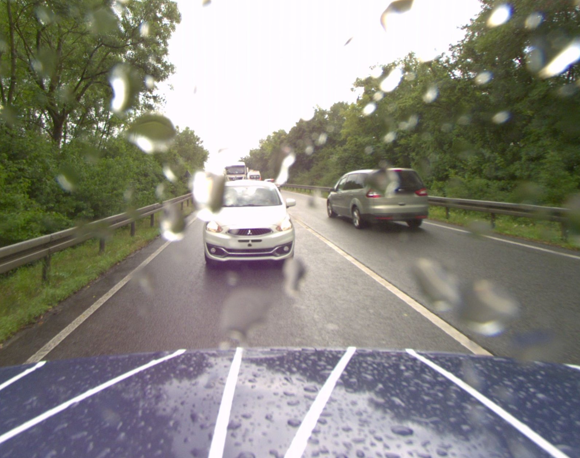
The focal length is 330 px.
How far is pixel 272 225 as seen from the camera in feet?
19.9

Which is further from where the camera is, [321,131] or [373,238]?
[321,131]

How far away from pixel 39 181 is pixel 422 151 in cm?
1868

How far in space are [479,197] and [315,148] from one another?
105 feet

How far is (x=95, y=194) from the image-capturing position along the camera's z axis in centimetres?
857

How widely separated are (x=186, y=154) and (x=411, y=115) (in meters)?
31.1

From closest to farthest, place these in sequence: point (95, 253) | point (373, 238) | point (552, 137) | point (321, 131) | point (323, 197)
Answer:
point (95, 253), point (373, 238), point (552, 137), point (323, 197), point (321, 131)

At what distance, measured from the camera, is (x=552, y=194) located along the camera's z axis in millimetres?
10819

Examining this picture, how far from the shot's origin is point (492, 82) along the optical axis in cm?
1165

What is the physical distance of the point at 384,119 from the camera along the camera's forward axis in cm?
2481

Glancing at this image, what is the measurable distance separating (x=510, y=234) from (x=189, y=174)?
26803mm

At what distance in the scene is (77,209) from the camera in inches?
322

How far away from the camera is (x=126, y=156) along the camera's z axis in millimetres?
16691

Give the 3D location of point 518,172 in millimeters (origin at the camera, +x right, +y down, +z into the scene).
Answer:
(8508, -2257, 13900)

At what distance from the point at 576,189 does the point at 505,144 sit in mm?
5621

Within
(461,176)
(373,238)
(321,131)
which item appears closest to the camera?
(373,238)

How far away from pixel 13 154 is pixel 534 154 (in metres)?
15.7

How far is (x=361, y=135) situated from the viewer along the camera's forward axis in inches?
1092

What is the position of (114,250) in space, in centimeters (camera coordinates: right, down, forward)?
(-409, 52, 726)

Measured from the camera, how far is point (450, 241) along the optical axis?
8.60 metres

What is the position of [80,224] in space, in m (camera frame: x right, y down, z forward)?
(-5.64, -0.08, 8.19)

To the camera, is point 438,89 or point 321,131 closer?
point 438,89

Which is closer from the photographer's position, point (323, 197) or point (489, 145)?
point (489, 145)
